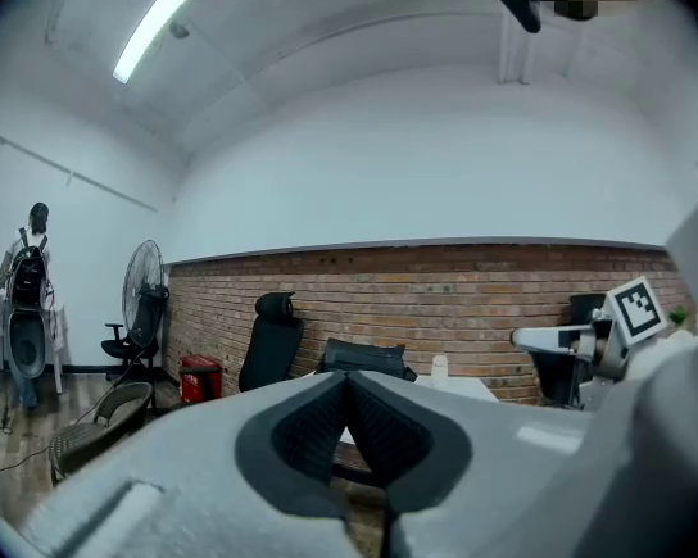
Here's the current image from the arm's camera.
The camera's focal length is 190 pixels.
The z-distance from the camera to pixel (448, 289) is 92.2 cm.
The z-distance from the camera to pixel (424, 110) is 98.6 cm.
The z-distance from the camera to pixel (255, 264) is 139.2 cm.
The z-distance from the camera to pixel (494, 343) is 79.3 cm.
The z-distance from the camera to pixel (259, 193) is 133.6 cm.
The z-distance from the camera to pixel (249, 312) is 133.0 cm.
